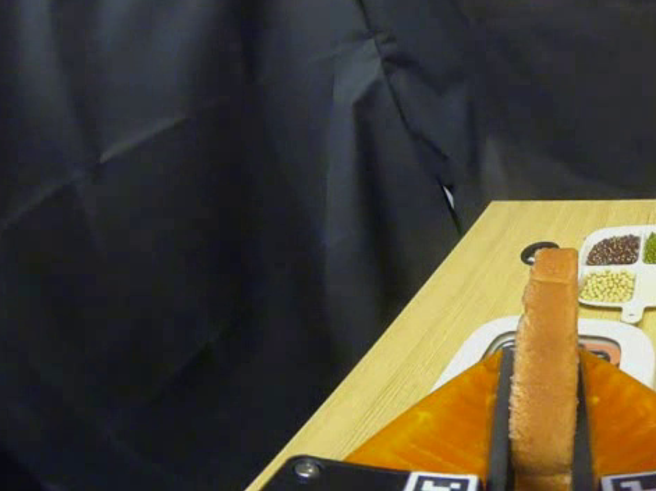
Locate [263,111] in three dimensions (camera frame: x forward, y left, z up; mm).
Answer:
(830, 135, 271)

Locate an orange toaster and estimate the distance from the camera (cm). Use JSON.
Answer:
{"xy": [642, 430], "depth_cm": 8.2}

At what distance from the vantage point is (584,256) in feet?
1.681

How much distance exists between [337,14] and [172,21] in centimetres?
35.9

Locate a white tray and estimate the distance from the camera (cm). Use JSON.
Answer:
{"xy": [630, 344], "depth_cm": 20.8}

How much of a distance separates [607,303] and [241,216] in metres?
0.647

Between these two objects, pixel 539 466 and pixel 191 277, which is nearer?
pixel 539 466

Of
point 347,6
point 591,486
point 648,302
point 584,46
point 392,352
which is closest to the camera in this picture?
point 591,486

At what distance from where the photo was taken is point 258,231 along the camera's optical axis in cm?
88.2

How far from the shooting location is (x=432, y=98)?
917 mm

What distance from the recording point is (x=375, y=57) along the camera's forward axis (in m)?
0.895

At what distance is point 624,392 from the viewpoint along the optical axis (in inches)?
3.91

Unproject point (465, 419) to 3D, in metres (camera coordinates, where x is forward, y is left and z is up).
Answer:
(0.107, -0.030, -0.052)

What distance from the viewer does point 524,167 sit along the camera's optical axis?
35.58 inches

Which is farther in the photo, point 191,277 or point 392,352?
point 191,277

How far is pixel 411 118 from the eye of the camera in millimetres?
950

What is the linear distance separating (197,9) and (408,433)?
0.841m

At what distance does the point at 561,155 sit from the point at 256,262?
65.6 cm

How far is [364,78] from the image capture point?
2.948 feet
